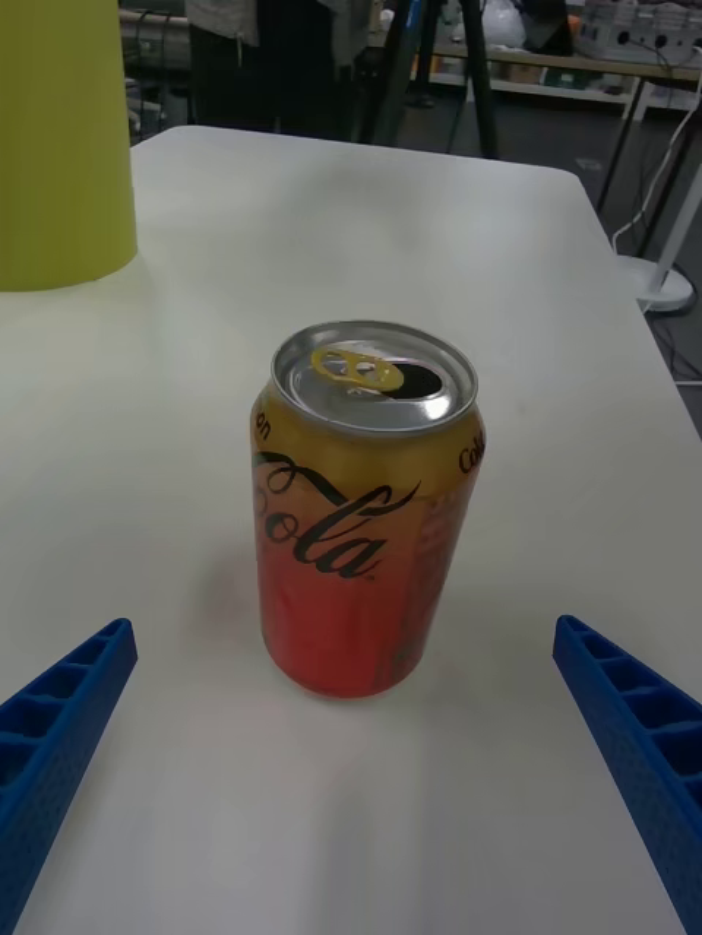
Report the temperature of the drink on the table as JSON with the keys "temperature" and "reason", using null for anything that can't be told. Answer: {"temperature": null, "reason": "The drink's temperature can't be told from a photo."}
Give your best guess for how wide the can seen at (x=366, y=504) is. Answer in centimetres. Round it. Just the number. Answer: 6
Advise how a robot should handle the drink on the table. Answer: Grip the sides gently and keep it upright.
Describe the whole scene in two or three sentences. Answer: An opened soda can with a yellow-to-red design stands on a white table, between two blue gripper fingers. Part of a yellow-green cylindrical object is at the upper left. Behind the table is a cluttered room with dark stand legs, another table and some cables.
